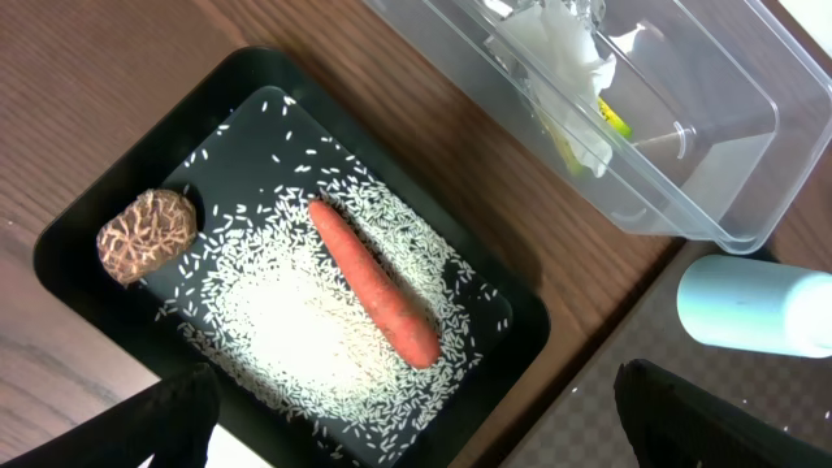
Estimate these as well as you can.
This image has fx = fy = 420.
[request] Lateral offset direction of the black tray at pixel x=117, y=310 relative to the TCP: left or right?
[reply] Left.
[request] how much do we shift the wrist sideways to center the fingers on the carrot at pixel x=403, y=325
[reply] Something like 0.3 inches to the left.
[request] please estimate depth for the black tray at pixel x=117, y=310
[reply] 10.4 inches, roughly.
[request] Distance from the jaw tips to the carrot at pixel x=403, y=325 along the approach axis?
[reply] 6.0 inches.
